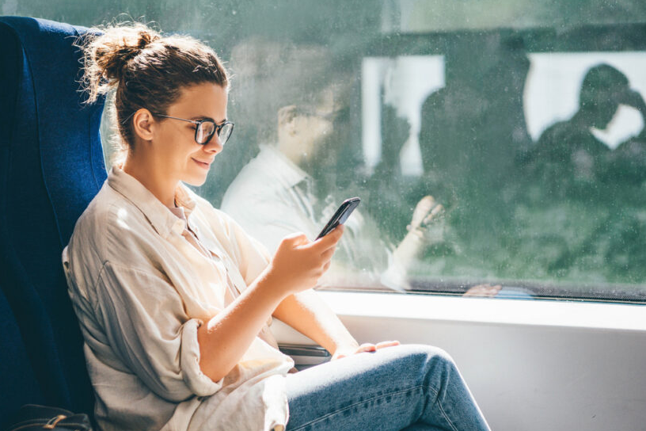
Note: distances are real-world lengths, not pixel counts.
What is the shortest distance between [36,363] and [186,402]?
315 millimetres

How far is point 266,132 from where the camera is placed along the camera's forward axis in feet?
6.58

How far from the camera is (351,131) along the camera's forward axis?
1.93 meters

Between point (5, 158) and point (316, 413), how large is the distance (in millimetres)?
797

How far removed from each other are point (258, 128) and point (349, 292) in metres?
0.56

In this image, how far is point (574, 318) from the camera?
5.90 feet

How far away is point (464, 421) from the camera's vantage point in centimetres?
147

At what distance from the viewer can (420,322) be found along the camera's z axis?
1.85 meters

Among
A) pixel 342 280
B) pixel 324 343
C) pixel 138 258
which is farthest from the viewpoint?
pixel 342 280

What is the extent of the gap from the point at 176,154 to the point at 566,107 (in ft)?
3.40

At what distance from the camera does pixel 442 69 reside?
1.86m

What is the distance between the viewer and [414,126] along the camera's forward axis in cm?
189

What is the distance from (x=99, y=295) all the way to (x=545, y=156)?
1.21 metres

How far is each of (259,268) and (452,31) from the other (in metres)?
0.83

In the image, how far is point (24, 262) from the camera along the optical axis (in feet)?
4.47

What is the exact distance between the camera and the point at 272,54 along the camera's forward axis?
6.47ft

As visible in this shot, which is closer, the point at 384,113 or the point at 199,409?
the point at 199,409

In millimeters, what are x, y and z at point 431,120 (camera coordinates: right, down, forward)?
(304, -266, 1880)

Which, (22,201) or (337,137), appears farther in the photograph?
(337,137)

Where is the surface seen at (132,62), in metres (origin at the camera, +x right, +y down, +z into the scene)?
(-0.42, -0.33, 1.46)

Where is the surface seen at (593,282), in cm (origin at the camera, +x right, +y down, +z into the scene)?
(74, 18, 185)

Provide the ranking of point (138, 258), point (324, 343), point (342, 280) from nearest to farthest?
point (138, 258) < point (324, 343) < point (342, 280)

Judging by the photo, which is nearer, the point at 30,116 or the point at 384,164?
the point at 30,116
